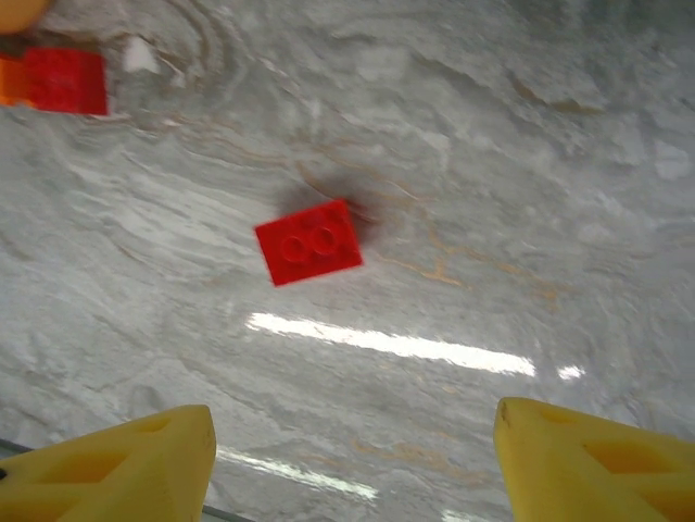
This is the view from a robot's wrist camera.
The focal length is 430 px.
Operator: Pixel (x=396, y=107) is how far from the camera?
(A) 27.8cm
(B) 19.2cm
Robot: (B) 19.2cm
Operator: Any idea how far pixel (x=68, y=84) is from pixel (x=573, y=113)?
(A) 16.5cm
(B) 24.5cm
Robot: (B) 24.5cm
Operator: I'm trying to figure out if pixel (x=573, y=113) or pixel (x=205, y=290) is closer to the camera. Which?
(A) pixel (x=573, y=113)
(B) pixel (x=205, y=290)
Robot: (A) pixel (x=573, y=113)
